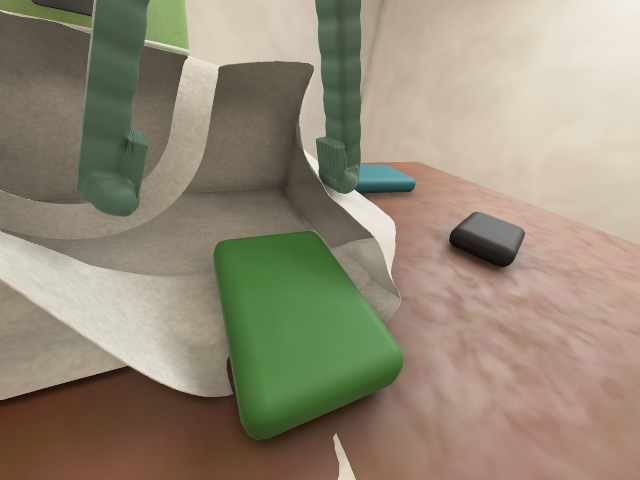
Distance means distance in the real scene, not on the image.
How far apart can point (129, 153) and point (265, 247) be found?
0.112 meters

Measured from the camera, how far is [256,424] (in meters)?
0.121

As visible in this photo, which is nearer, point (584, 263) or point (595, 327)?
point (595, 327)

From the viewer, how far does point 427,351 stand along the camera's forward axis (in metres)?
0.205

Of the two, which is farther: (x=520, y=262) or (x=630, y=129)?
(x=630, y=129)

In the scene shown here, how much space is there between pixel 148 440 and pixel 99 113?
16.0 centimetres

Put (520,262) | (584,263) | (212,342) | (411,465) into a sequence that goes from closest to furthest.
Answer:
(411,465) → (212,342) → (520,262) → (584,263)

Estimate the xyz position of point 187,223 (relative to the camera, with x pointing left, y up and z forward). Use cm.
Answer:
(15.6, 1.9, 30.6)

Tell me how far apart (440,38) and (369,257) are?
2.719m

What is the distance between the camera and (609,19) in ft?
4.676

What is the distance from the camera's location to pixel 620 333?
261 mm

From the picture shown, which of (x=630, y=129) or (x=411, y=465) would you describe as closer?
(x=411, y=465)

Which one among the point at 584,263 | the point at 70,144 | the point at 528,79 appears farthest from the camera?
the point at 528,79

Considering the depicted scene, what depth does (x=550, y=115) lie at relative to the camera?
168.9 cm

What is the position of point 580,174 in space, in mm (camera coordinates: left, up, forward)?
(-1628, 409, 1623)

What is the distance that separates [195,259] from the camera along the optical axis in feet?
0.834

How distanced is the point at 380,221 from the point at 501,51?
7.942ft

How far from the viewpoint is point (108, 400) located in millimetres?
143

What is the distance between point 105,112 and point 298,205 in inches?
11.08

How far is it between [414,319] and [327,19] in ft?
0.772

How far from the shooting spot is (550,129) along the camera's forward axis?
66.97 inches

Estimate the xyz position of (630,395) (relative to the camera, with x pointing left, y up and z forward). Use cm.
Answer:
(-23.8, -11.9, 19.9)

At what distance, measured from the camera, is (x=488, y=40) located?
6.209 ft
